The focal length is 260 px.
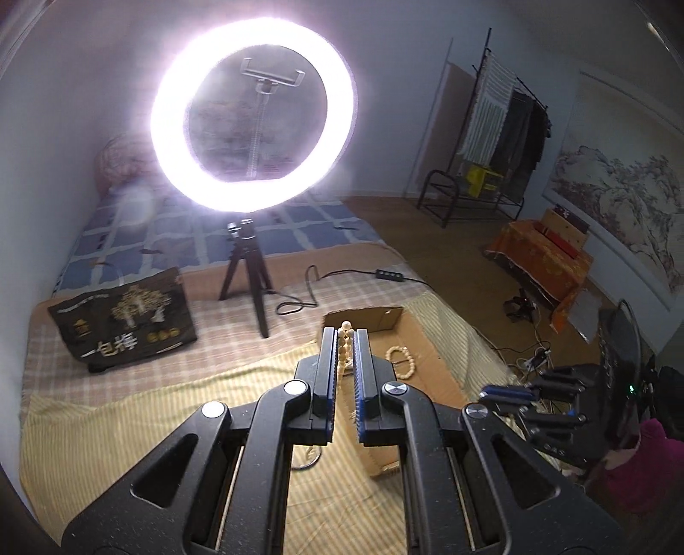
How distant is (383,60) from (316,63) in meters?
1.71

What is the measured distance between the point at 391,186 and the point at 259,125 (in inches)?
81.50

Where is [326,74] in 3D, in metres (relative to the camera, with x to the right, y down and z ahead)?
(-0.020, -0.244, 0.265)

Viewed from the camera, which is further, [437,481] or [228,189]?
[228,189]

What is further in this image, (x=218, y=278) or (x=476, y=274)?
(x=476, y=274)

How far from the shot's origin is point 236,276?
1.795ft

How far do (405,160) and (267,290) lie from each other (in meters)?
1.95

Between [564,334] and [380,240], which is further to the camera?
[564,334]

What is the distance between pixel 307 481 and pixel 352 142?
1.93 metres

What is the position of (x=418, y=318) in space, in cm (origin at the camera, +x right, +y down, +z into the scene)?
(16.6, 10.7, 55.1)

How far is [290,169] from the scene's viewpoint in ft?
1.12

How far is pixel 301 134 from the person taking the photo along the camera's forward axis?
314mm

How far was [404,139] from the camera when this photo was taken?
6.341 feet

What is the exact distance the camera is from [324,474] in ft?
0.88

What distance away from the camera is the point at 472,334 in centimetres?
53.6

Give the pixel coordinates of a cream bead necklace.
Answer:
[344, 341]

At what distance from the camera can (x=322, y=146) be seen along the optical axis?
33.9cm

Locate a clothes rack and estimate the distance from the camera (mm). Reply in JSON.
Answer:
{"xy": [505, 141], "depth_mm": 1799}

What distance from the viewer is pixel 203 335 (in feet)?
1.33
